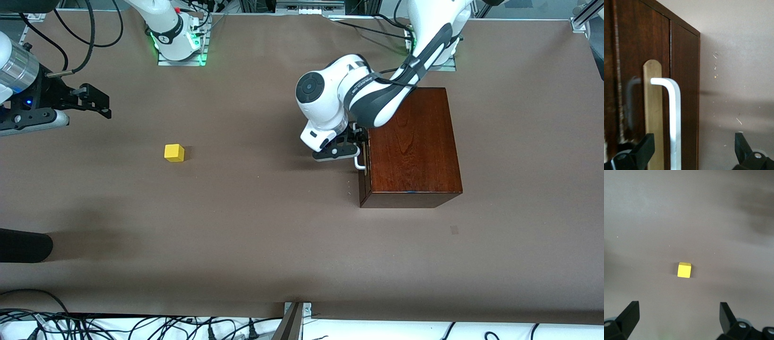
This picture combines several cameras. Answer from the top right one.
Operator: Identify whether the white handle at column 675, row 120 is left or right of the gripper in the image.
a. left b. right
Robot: a. left
